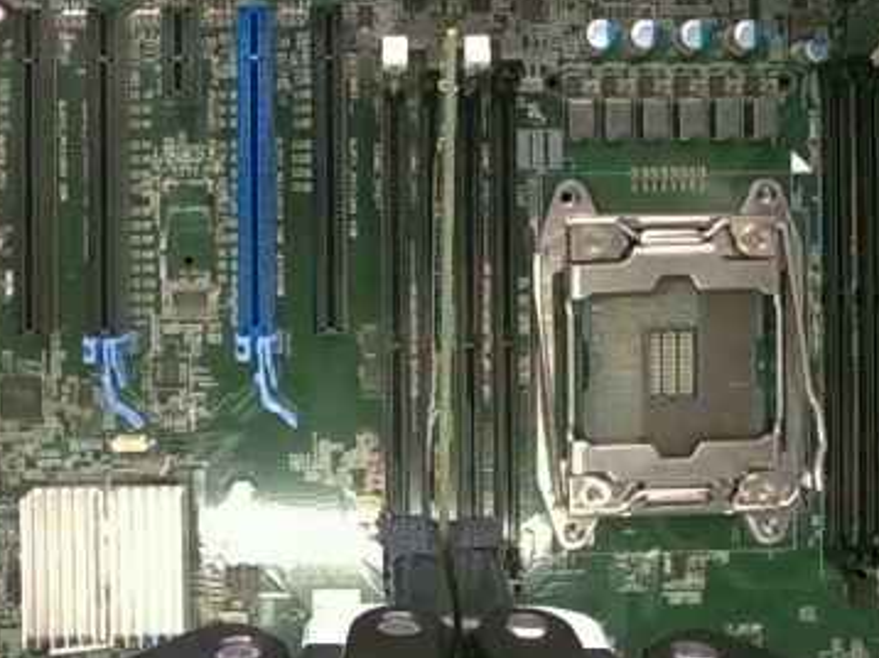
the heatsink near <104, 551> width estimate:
4.4 cm.
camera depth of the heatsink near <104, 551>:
26.3 cm.
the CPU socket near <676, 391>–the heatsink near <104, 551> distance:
16.5 cm.
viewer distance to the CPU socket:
27.3 cm.
